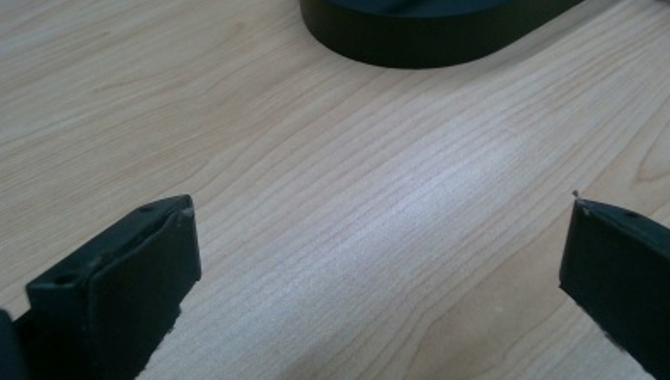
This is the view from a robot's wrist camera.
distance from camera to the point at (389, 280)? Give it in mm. It's about 138 millimeters away.
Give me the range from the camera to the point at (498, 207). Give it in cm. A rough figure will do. About 15 centimeters from the camera.
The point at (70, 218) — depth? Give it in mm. 169 millimeters or so.
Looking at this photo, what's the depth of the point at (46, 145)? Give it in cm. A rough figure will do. Somewhere near 20 centimeters.
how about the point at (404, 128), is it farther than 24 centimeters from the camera nope
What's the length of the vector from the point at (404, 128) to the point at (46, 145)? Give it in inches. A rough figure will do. Around 7 inches.
